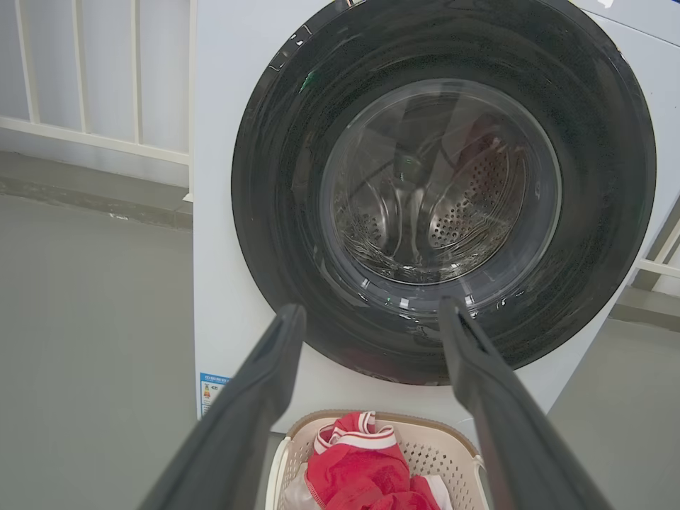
Question: How far is the surface at <593, 318> away from the surface at <236, 113>?
A. 18.3 in
B. 33.2 in
C. 60.1 in
Answer: A

Question: How far is the surface at <168, 58> located from the surface at <232, 205>?
A. 18.8 in
B. 32.3 in
Answer: B

Question: How far does the camera sit from the surface at <236, 113>?
A. 9.3 in
B. 14.6 in
Answer: B

Question: How far is the surface at <337, 453> from me, looking through this camera?
A. 16.5 in
B. 11.0 in
Answer: A

